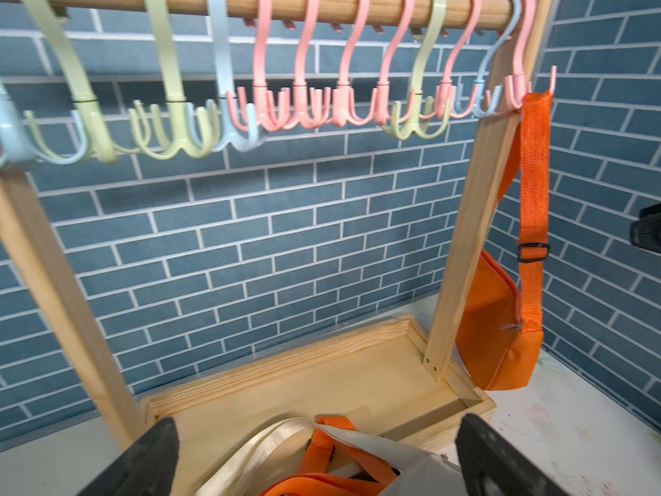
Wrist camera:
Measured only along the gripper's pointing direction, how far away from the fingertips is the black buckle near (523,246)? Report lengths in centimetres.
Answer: Roughly 23.4 cm.
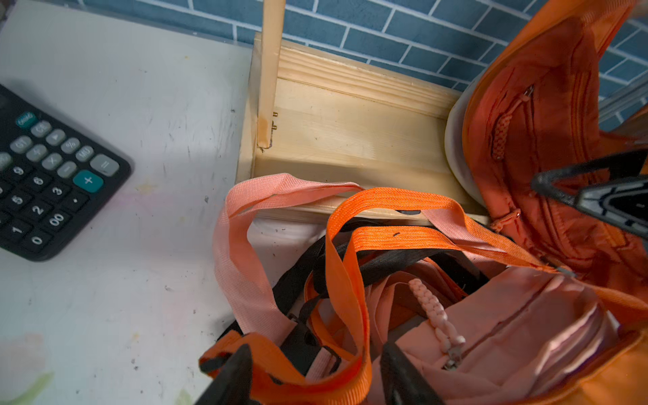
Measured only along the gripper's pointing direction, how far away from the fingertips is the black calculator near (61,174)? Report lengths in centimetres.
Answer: Roughly 15.4 cm.
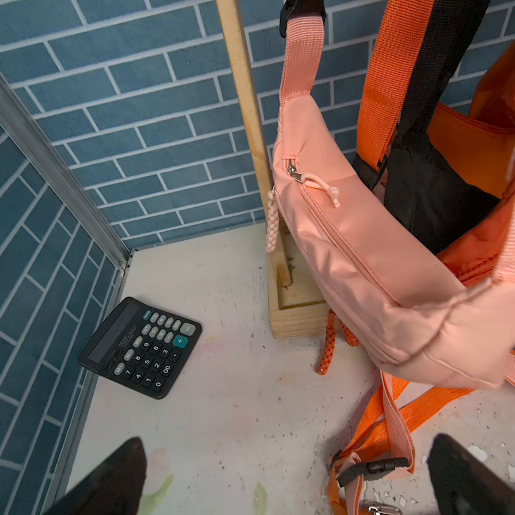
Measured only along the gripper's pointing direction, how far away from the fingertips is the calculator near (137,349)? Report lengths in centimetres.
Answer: Roughly 28.0 cm.
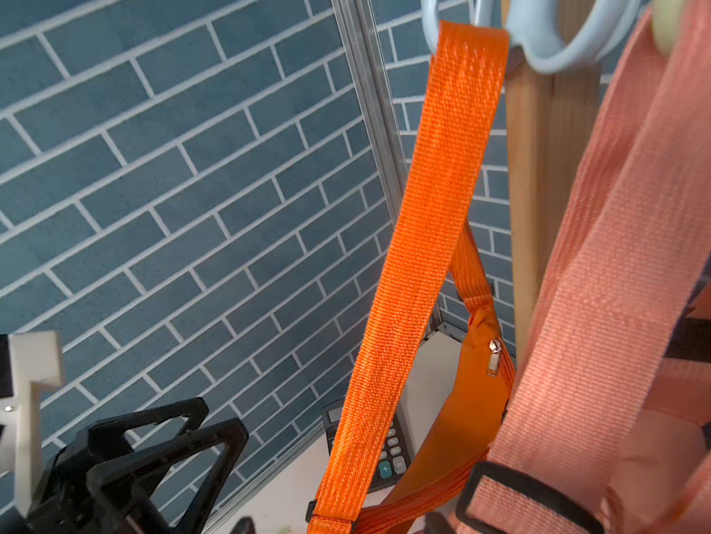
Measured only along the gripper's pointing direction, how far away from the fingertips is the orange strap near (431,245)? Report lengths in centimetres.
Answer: Roughly 6.7 cm.
